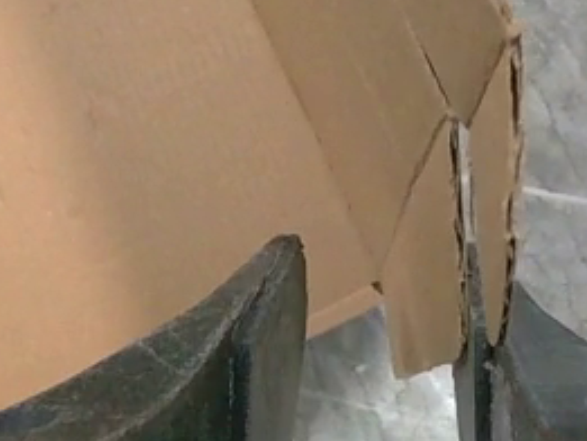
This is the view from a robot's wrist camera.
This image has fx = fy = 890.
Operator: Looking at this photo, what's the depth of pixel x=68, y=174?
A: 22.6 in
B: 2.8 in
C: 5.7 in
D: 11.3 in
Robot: D
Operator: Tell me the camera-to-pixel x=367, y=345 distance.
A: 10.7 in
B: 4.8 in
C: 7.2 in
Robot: A
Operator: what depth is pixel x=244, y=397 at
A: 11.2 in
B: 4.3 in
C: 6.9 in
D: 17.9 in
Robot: B
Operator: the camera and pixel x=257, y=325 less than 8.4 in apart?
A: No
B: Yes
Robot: B
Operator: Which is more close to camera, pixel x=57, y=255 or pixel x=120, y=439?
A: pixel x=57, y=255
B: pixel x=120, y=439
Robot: B
